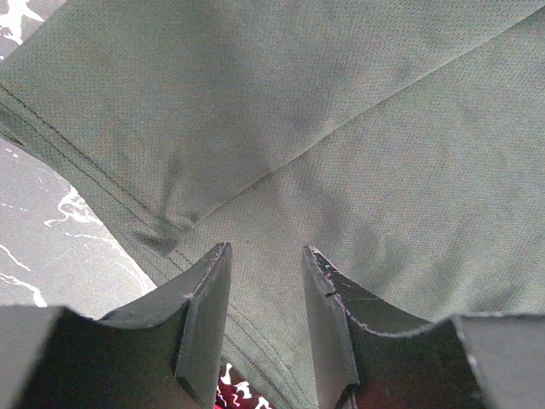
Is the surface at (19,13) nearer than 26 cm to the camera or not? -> yes
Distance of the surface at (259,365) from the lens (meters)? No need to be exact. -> about 0.23 m
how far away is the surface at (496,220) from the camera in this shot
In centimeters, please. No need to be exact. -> about 18 cm
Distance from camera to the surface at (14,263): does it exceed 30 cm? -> no
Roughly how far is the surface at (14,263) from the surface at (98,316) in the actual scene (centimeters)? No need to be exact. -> about 6 cm
